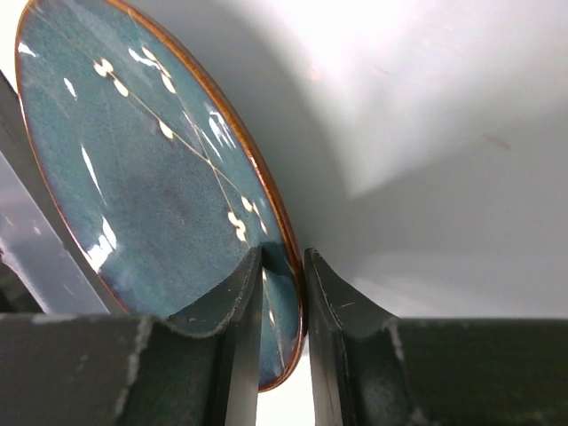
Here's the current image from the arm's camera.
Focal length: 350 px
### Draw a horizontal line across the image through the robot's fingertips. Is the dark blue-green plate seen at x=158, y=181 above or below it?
above

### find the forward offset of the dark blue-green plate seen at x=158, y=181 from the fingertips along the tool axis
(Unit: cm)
5.4

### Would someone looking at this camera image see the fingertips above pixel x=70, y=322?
yes

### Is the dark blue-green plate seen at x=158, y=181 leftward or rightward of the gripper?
left

